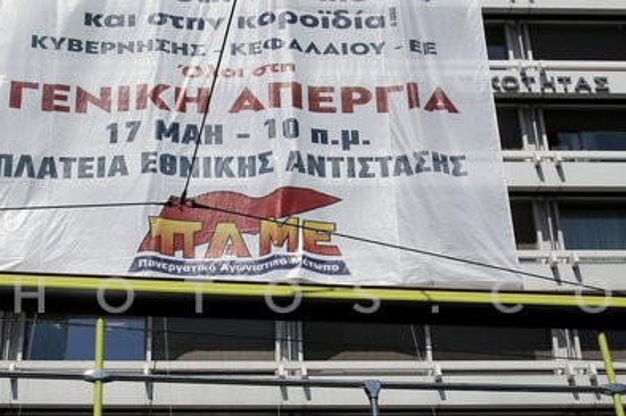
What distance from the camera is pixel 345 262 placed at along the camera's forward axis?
31.7ft

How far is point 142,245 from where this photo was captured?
9.35m

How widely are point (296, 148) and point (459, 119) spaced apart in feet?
6.69

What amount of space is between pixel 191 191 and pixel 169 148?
1.76 feet

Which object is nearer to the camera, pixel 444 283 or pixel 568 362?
pixel 444 283

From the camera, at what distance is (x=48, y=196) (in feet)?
31.2

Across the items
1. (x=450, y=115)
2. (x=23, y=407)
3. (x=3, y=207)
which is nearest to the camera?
(x=3, y=207)

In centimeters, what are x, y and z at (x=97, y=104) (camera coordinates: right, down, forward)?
(-242, -117, 1019)

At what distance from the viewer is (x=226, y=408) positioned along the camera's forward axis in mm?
16893

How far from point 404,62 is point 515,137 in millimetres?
10870

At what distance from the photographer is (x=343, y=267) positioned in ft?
31.6

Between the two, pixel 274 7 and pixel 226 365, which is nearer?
pixel 274 7

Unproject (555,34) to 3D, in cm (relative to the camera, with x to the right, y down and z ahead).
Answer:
(566, -407, 2312)

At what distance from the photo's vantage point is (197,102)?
1042 centimetres

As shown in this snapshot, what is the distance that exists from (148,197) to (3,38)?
8.71 feet

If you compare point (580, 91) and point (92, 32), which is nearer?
point (92, 32)

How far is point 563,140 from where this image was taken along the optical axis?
21.9 m

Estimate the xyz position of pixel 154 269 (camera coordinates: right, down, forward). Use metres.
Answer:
(-1.62, 0.62, 9.22)

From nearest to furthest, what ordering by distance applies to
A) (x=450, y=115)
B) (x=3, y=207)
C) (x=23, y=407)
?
(x=3, y=207)
(x=450, y=115)
(x=23, y=407)

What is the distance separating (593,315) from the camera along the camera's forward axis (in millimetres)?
5231

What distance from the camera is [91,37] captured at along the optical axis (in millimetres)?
10589

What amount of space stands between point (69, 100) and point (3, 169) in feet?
3.69

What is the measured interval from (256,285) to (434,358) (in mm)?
13740
